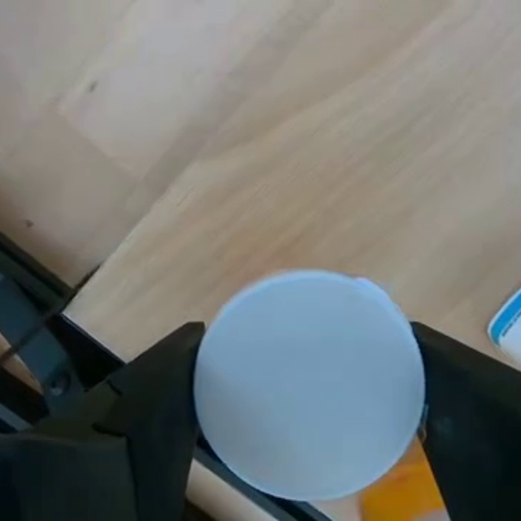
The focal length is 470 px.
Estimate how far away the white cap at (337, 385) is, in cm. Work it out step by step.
Actual size ≈ 4.3 cm
Opposite edges: (194, 385), (423, 385)
Size in the image = 423 - 194 = 229 px
Distance = focal length × actual size / size in the image = 470 × 4.3 / 229 = 8.8 cm
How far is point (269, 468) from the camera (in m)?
0.090
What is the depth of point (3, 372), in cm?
21.4
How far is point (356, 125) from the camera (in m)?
0.160
